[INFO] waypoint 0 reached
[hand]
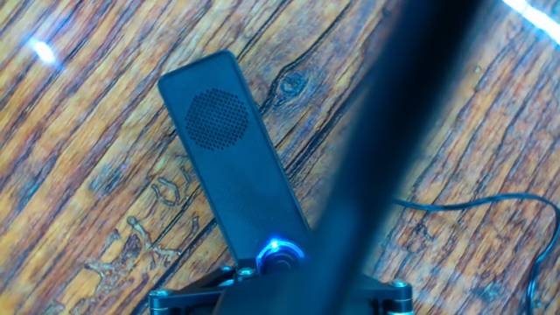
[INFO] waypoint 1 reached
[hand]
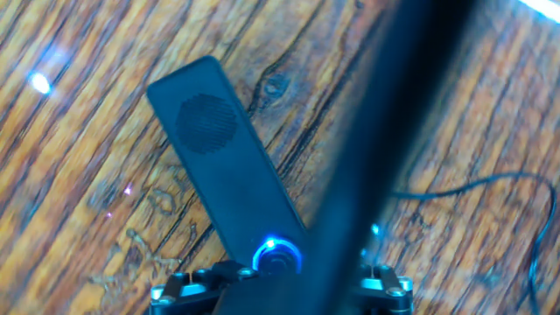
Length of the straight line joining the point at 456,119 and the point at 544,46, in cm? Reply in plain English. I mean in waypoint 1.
They're about 10.2 centimeters apart.

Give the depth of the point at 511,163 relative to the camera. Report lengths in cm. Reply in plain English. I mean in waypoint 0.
34.9 centimeters from the camera.

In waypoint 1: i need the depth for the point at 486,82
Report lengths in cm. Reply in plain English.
34.9 centimeters, roughly.

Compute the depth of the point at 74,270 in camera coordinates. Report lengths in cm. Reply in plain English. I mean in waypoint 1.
The depth is 33.7 centimeters.

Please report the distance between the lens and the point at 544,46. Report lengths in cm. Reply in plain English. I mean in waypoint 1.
The camera is 34.9 centimeters from the point at 544,46.

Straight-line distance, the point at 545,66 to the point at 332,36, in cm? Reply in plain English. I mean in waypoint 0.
Straight line: 19.1 centimeters.

